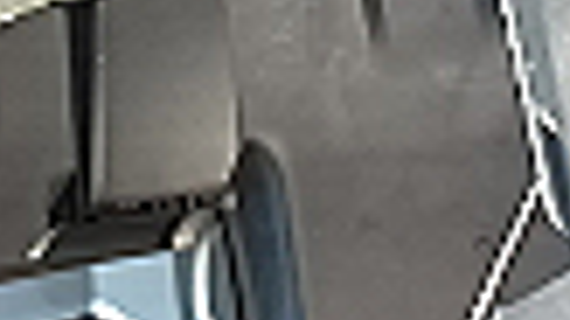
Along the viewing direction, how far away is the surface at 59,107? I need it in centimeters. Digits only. 63.8
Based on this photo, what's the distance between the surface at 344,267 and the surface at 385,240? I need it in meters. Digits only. 0.039
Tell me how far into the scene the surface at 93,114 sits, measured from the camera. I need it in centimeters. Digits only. 65.3
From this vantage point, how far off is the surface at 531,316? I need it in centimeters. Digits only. 74.5
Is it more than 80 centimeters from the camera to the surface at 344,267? no
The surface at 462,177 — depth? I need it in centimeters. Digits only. 47.3
